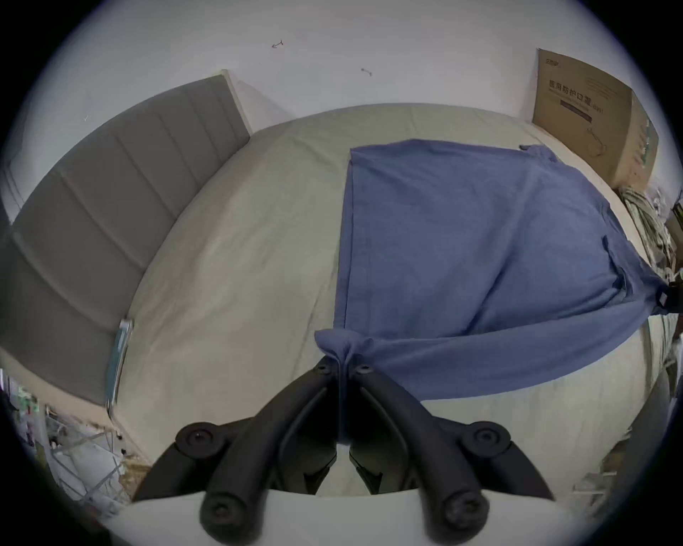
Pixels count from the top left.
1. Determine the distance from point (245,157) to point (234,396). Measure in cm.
65.6
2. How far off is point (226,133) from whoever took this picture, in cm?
56.9
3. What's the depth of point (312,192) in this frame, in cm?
30.6
